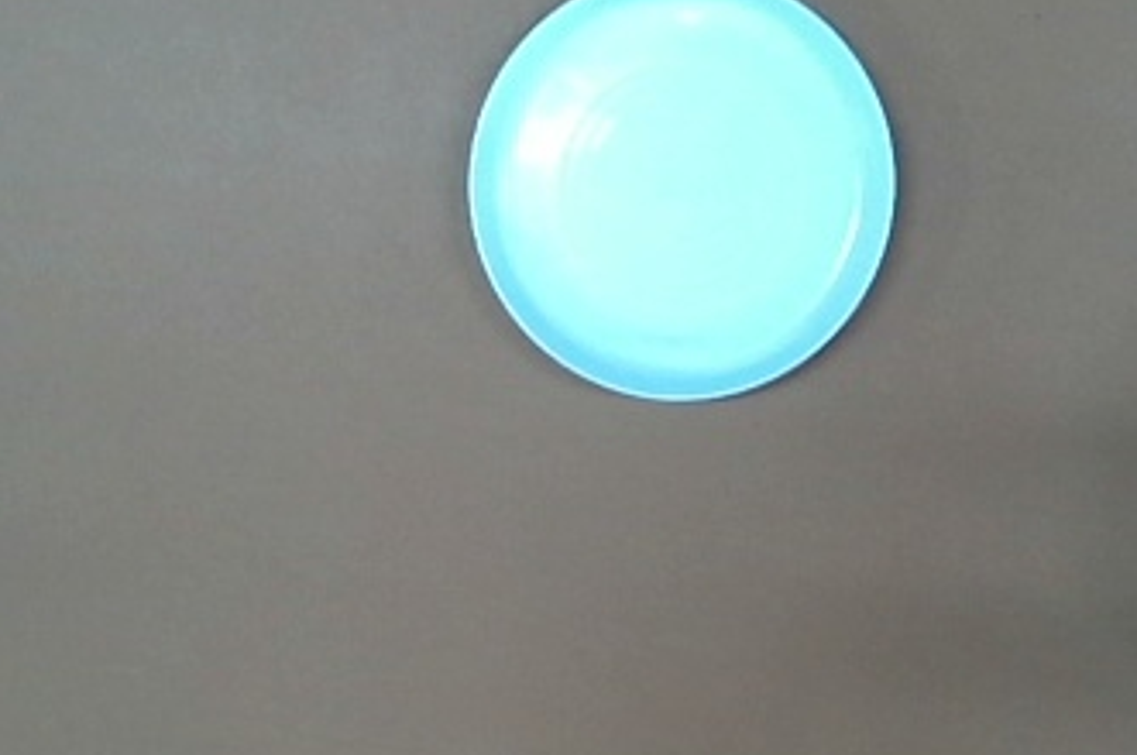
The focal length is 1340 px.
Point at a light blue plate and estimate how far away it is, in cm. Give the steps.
Pixel: (681, 142)
Opposite edges: (472, 185), (894, 185)
Span in the image = 894 − 472 = 422 px
Real span ≈ 18.4 cm
Distance = focal length × real span ÷ span in the image = 1340 × 18.4 ÷ 422 = 58.4 cm
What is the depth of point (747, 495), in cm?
61.8
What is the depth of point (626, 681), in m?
0.64
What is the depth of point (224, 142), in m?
0.60
